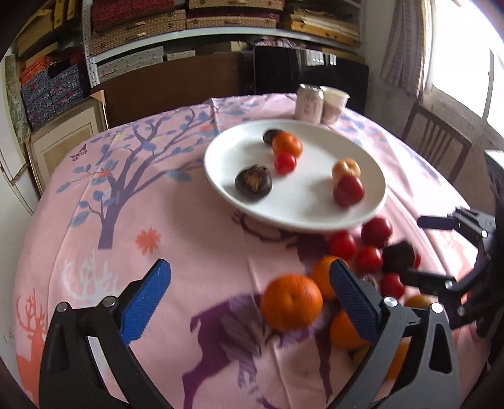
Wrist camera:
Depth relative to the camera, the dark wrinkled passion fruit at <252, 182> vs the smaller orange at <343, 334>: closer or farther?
farther

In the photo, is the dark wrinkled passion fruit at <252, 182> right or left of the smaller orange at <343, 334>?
left

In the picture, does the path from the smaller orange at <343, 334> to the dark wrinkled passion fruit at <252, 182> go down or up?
up

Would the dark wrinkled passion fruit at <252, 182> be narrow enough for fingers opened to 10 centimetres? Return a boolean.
true

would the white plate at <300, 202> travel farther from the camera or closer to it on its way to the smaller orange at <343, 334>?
closer

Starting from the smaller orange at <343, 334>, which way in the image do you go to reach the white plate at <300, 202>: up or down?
up

